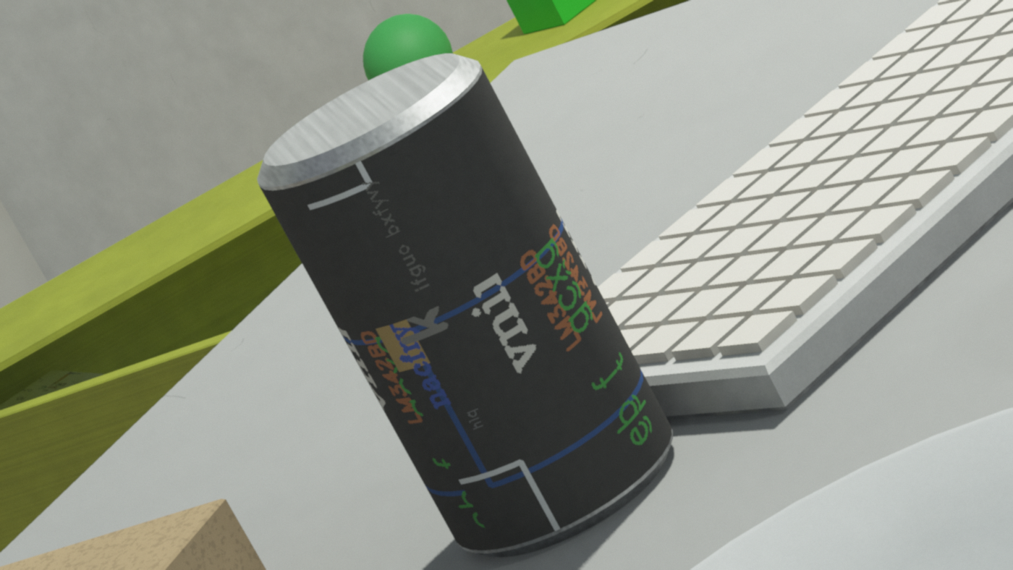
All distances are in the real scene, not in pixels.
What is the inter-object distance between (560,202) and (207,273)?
136.6 centimetres

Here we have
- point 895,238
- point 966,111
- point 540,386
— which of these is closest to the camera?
point 540,386

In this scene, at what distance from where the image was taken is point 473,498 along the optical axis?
0.857 metres

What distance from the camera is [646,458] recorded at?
0.861 m

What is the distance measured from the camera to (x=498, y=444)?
84.6 centimetres

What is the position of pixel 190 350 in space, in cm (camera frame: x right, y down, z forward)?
(-20.3, 4.2, 209.1)

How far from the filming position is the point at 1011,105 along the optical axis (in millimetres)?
954

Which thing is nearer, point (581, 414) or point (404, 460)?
point (581, 414)

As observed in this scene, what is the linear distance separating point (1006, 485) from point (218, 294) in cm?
181.6

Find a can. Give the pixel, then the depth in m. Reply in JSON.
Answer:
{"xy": [467, 306], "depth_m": 0.835}

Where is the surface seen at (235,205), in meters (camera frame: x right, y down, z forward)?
(-0.199, -0.058, 2.401)

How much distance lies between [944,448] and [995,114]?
0.236m

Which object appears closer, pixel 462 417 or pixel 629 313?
pixel 462 417

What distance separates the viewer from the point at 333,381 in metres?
1.091

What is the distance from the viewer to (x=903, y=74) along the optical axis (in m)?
1.033

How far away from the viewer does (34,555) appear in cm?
107.7

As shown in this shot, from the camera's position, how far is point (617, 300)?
3.176 feet

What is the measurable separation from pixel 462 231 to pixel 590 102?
438 mm
